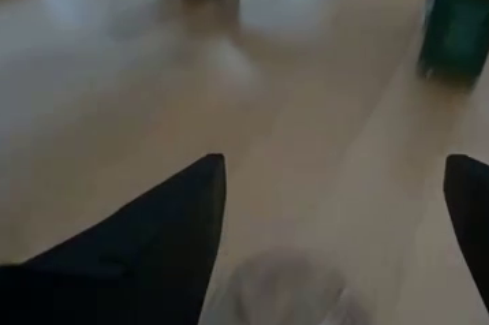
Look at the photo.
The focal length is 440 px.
To get my fingers lined up with the tiny brownish jar at [280, 295], which way and how far do I move sideways, in centimetres?
Left 1.6 cm.

how far forward along the approach axis is the tiny brownish jar at [280, 295] relative to the finger tips
[centimetres]
Around 3.2 cm.

Up or down, going by the wrist camera, to point the end effector at the tiny brownish jar at [280, 295]?
Down.

